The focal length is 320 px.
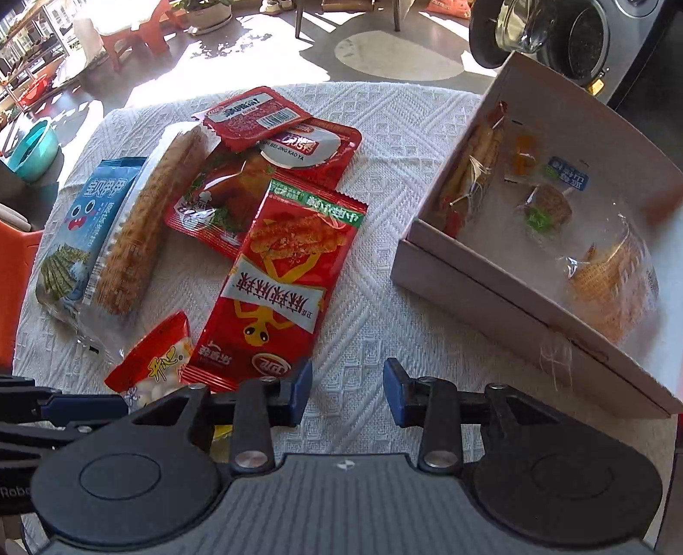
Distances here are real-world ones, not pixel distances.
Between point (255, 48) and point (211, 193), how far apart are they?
4.594 ft

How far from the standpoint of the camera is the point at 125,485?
0.131 ft

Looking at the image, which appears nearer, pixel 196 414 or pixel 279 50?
pixel 196 414

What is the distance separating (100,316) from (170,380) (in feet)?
0.246

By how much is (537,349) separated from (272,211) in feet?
0.518

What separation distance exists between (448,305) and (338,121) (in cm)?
16.1

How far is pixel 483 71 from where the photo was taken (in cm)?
103.0

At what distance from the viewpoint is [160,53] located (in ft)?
4.085

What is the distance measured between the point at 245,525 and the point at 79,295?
0.218 meters

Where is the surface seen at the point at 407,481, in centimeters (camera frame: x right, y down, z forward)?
(1.2, 3.7, 4.9)

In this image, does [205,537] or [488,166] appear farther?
[488,166]

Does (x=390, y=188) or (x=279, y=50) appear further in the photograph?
(x=279, y=50)

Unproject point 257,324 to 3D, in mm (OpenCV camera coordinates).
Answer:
(-42, 24, 158)

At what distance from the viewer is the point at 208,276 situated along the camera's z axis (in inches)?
7.35

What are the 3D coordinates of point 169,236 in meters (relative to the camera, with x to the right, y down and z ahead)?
(-0.119, -0.029, 0.198)

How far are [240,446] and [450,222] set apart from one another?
12.7 cm

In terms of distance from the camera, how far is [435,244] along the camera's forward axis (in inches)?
4.82

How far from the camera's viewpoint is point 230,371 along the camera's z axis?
15.3 centimetres

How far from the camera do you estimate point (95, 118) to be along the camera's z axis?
1.092m

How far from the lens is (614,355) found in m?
0.096

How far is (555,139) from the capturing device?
0.666 ft

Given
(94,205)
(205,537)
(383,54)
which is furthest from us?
(383,54)

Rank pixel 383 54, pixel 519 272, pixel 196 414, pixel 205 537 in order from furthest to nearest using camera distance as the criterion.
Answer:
pixel 383 54, pixel 519 272, pixel 196 414, pixel 205 537
